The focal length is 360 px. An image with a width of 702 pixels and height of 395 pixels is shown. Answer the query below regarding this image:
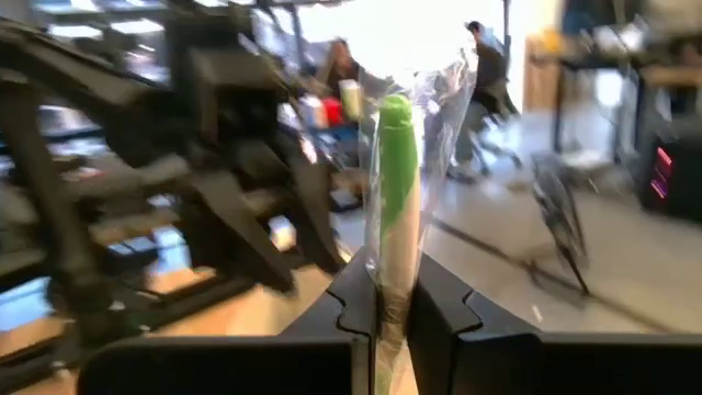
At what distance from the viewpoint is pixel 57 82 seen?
0.32 metres

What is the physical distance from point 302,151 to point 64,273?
445 millimetres

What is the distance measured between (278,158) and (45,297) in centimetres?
48.7

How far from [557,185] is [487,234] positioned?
70.1 centimetres

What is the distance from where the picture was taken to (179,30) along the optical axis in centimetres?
23.2

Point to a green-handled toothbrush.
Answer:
(395, 187)

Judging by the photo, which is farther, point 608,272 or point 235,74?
point 608,272

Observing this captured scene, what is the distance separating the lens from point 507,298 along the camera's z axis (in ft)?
5.72

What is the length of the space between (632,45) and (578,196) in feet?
3.66

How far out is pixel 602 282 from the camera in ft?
5.78

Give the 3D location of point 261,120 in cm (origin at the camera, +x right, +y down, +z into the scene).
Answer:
(-6.1, -4.8, 22.4)

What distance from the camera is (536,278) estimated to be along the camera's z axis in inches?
73.19

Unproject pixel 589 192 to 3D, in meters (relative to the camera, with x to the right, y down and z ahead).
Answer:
(1.777, -0.030, 2.706)

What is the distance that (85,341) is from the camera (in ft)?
1.67

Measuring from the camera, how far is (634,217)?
227.6 centimetres

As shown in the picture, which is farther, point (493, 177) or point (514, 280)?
point (493, 177)

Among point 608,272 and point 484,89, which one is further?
point 484,89

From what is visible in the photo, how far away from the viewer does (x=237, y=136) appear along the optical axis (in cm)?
22.4
